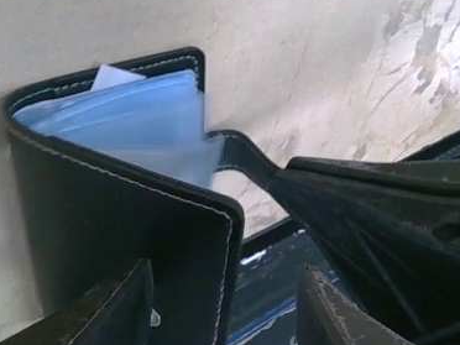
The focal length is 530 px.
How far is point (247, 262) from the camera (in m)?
0.298
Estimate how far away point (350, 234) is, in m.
0.193
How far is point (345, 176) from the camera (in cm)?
19.2
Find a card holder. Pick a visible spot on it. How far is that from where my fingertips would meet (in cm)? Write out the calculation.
Where the fingertips would meet: at (222, 272), depth ≈ 14.8 cm
Card holder: at (113, 214), depth ≈ 14.5 cm
Ahead = object depth - fingertip depth = 14.5 - 14.8 = -0.3 cm
Right of the fingertips ≈ -3.0 cm
Down from the fingertips ≈ -1.6 cm
Distance = sqrt(ahead^2 + right^2 + down^2) = sqrt((-0.3)^2 + (-3.0)^2 + (-1.6)^2) = 3.4 cm
